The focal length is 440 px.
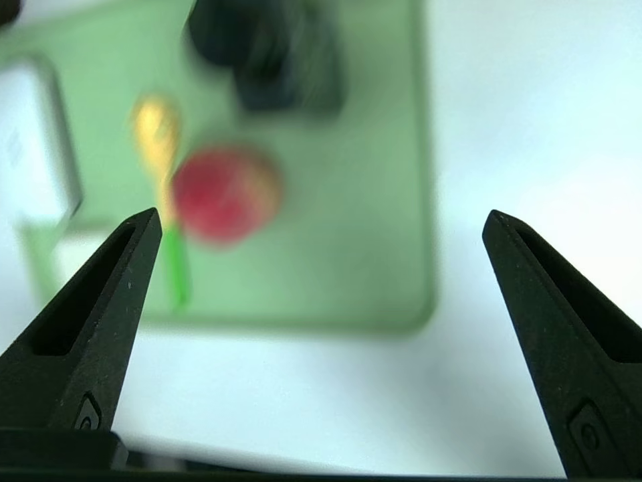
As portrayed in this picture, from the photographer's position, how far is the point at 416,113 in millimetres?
294

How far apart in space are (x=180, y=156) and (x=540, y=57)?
0.260m

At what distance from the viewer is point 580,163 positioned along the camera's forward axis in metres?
0.277

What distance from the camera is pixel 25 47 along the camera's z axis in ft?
1.193

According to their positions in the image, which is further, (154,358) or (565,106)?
(154,358)

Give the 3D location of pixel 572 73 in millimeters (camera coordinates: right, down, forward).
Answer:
(146, -98, 268)

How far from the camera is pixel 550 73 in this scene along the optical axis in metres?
0.271

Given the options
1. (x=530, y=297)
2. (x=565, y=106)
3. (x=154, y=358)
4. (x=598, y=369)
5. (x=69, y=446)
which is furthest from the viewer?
(x=154, y=358)

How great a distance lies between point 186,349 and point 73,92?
0.249m

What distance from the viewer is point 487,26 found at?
0.274m

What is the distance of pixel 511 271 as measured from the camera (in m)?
0.117

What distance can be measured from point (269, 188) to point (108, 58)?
0.635 feet

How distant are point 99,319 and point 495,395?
308 millimetres

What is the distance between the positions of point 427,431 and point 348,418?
2.45 inches

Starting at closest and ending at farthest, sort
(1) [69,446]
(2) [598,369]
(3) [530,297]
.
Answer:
(1) [69,446]
(2) [598,369]
(3) [530,297]

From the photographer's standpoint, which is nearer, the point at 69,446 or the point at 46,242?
the point at 69,446

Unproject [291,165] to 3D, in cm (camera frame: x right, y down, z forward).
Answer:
(-2.3, -5.6, 32.4)

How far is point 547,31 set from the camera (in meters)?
0.267

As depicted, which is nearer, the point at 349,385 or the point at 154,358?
the point at 349,385

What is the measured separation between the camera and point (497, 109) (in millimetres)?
282

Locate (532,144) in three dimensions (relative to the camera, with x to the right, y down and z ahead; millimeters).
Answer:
(130, -60, 281)

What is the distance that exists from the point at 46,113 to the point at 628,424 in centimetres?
40.5

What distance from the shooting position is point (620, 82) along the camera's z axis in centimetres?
26.3
